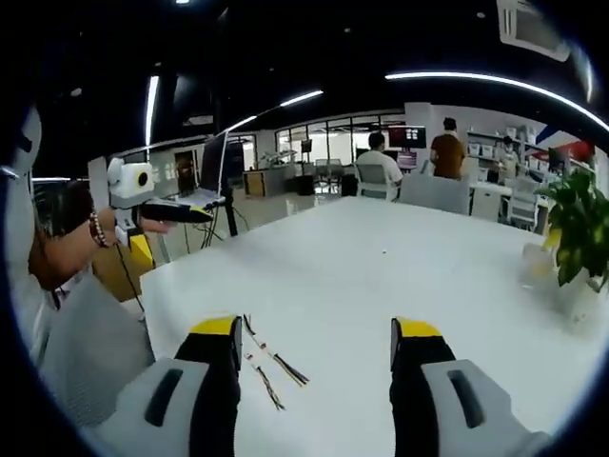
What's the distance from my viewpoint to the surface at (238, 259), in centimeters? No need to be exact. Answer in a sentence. Seen from the camera, the surface at (238, 259) lies at a depth of 56 cm.
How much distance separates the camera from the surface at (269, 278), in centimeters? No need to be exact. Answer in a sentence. The estimated depth of the surface at (269, 278) from the camera is 47 cm.
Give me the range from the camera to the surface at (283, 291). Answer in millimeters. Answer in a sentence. In camera coordinates, the surface at (283, 291) has a depth of 414 mm.
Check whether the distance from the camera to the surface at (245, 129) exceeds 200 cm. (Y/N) Y.
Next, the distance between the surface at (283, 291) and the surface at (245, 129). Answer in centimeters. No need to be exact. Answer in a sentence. The estimated distance from the surface at (245, 129) to the surface at (283, 291) is 611 cm.
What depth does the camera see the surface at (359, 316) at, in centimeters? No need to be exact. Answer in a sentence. The distance from the camera to the surface at (359, 316) is 33 cm.
